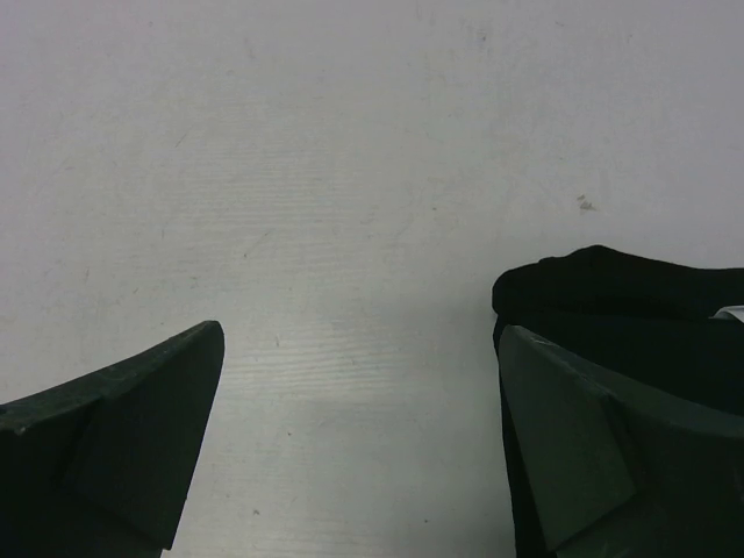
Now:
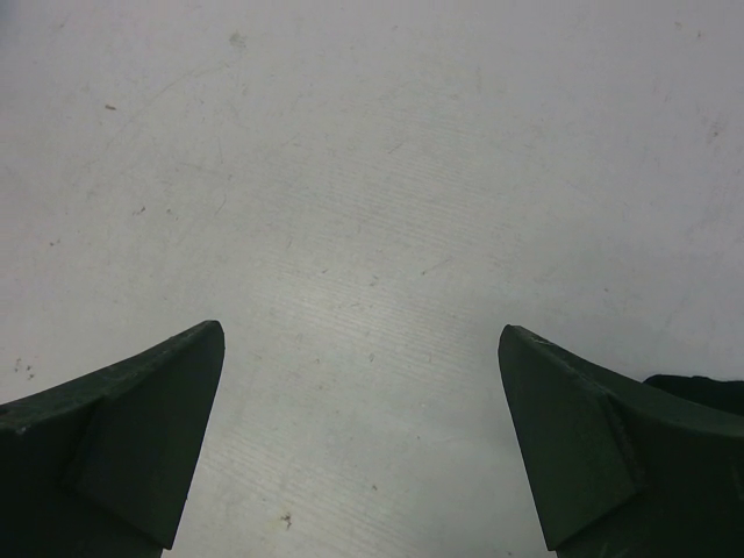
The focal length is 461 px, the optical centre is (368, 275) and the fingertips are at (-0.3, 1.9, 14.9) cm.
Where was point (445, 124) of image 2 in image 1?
[227, 102]
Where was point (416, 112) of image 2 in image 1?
[193, 98]
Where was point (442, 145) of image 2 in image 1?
[229, 123]
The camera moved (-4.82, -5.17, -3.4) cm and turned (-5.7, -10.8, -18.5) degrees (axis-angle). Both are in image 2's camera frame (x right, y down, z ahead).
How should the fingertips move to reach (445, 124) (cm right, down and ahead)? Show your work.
In image 1: (227, 102)
Lens distortion: small
Corrected for the turn = (227, 102) rotated by (5.7, 10.8, 18.5) degrees = (382, 31)
Disparity in y = 31 − 124 = -93 px
Pixels from centre = 31 − 275 = -244 px
Depth = (focal length × move down − pixels from centre × move ahead) / disparity = (461 × (-5.17) − (-244) × (-3.4)) / (-93) = (-2383.37 − 829.6) / (-93) = -3212.97 / (-93) = 34.5 cm
Right of the camera = (x − centre x) × depth / focal length = (445 − 368) × 34.5 / 461 = 5.8 cm
Down from the camera = (y − centre y) × depth / focal length = (124 − 275) × 34.5 / 461 = -11.3 cm
From the fingertips = (right, down, depth) − fingertips = (5.8, -11.3, 34.5) − (-0.3, 1.9, 14.9) = (6.1, -13.2, 19.6) cm
Between the fingers? no
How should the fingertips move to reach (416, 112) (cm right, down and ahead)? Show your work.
In image 1: (193, 98)
Lens distortion: small
Corrected for the turn = (193, 98) rotated by (5.7, 10.8, 18.5) degrees = (351, 18)
Disparity in y = 18 − 112 = -94 px
Pixels from centre = 18 − 275 = -257 px
Depth = (focal length × move down − pixels from centre × move ahead) / disparity = (461 × (-5.17) − (-257) × (-3.4)) / (-94) = (-2383.37 − 873.8) / (-94) = -3257.17 / (-94) = 34.7 cm
Right of the camera = (x − centre x) × depth / focal length = (416 − 368) × 34.7 / 461 = 3.6 cm
Down from the camera = (y − centre y) × depth / focal length = (112 − 275) × 34.7 / 461 = -12.3 cm
From the fingertips = (right, down, depth) − fingertips = (3.6, -12.3, 34.7) − (-0.3, 1.9, 14.9) = (3.9, -14.2, 19.8) cm
Between the fingers? no
